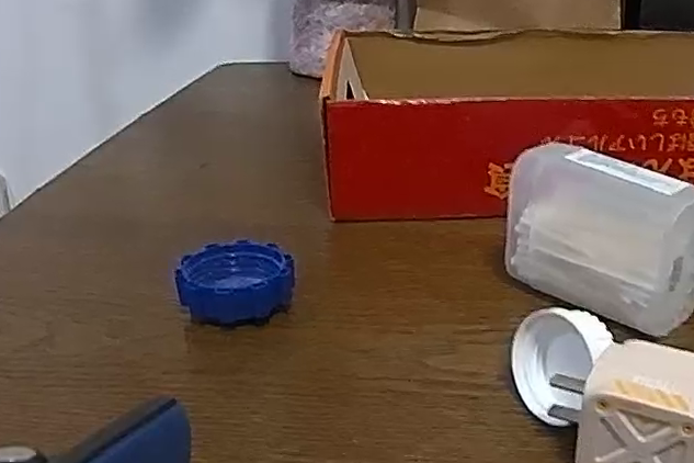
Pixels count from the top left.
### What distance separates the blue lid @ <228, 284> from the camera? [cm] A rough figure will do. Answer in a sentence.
In this image, the depth of the blue lid @ <228, 284> is roughly 35 cm.

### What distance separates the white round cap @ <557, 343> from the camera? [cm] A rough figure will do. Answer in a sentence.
In this image, the depth of the white round cap @ <557, 343> is roughly 29 cm.

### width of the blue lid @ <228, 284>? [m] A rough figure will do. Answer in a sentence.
Width-wise, the blue lid @ <228, 284> comes in at 0.05 m.

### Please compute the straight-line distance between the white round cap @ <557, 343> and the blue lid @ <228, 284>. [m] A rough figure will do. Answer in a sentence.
The real-world distance between the white round cap @ <557, 343> and the blue lid @ <228, 284> is approximately 0.15 m.

